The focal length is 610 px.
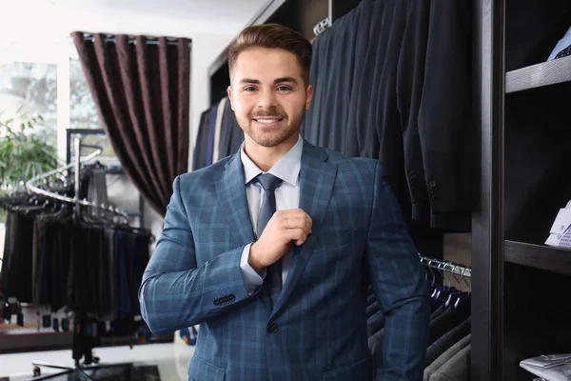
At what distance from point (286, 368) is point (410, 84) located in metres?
0.83

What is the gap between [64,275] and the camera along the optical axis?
12.0 feet

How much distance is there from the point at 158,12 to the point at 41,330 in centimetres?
257

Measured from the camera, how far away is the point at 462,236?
225 centimetres

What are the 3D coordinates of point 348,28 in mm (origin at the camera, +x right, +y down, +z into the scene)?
(216, -553, 2080)

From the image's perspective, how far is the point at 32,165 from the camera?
4520mm

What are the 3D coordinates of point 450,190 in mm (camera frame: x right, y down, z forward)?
(388, -1, 1435)

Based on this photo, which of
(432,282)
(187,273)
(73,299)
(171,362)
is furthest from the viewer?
(171,362)

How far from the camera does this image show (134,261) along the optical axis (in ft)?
12.3

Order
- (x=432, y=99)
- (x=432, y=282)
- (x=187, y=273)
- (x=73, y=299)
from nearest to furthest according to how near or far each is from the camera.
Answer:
(x=187, y=273)
(x=432, y=99)
(x=432, y=282)
(x=73, y=299)

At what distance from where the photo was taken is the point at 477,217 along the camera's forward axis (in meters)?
1.44

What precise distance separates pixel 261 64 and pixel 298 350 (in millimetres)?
576

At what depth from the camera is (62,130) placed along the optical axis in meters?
4.87

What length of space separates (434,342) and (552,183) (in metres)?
0.54

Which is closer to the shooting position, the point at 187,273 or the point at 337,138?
the point at 187,273

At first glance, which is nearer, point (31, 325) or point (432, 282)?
point (432, 282)

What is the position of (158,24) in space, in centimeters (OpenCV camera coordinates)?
(-102, -133, 491)

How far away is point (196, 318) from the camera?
3.94 ft

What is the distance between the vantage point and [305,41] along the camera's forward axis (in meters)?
1.28

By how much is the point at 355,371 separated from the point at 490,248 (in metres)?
0.43

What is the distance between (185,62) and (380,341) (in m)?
3.77

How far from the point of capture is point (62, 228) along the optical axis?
367 cm

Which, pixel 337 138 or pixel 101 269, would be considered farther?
pixel 101 269
